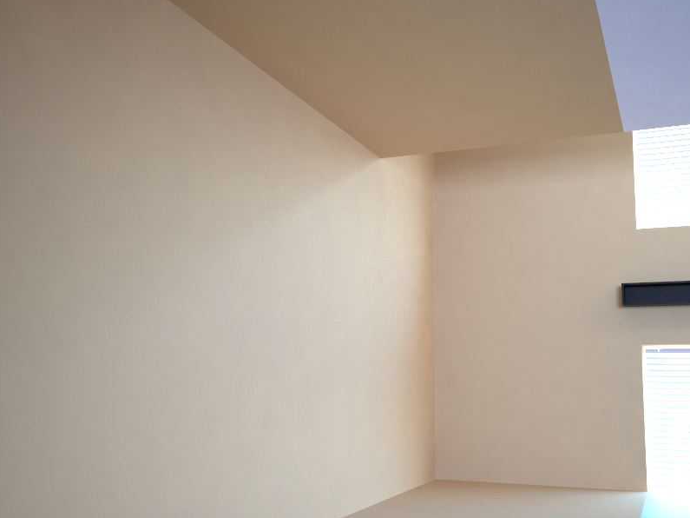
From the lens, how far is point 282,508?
4.96 m

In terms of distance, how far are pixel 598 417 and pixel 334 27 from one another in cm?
494

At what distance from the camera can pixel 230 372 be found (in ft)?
14.7

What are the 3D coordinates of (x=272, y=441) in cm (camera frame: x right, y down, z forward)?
(-46, 116, 488)

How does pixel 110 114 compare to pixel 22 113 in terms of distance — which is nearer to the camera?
pixel 22 113

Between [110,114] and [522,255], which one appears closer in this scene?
[110,114]

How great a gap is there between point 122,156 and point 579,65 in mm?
2908

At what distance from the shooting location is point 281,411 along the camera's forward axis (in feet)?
16.5

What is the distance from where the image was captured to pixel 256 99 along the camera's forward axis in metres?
4.94

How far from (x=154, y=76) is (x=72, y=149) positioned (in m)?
0.76

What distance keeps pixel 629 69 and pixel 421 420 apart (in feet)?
13.4

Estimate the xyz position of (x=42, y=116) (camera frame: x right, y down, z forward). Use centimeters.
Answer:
(-126, -60, 324)

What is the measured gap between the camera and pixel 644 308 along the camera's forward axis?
749 centimetres

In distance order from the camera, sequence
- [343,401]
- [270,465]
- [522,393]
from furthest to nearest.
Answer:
[522,393]
[343,401]
[270,465]

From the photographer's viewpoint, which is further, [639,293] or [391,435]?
[639,293]

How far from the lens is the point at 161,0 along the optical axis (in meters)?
4.06

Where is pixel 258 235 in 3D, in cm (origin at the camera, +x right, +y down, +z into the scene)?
(-55, -14, 487)

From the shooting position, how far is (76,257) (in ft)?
11.1

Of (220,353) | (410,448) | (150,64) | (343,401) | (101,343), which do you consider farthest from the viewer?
(410,448)

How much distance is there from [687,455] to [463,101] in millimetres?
4389

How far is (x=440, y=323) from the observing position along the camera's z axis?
326 inches

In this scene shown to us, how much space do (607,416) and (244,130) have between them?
15.7 ft

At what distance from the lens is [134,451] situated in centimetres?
365
